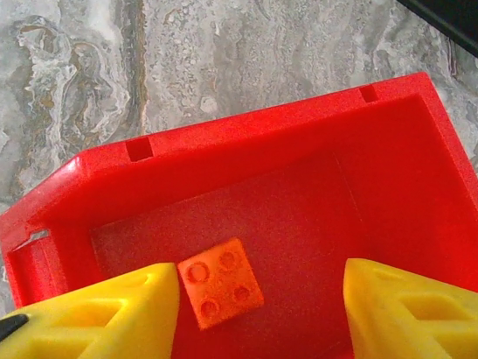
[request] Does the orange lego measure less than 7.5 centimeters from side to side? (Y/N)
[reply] Y
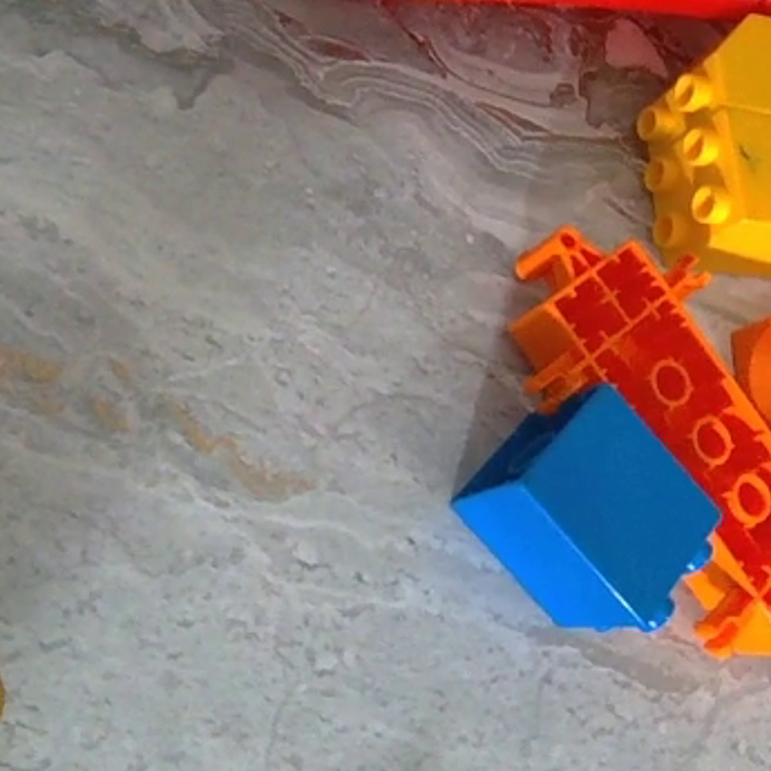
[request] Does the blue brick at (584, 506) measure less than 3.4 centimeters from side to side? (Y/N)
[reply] N
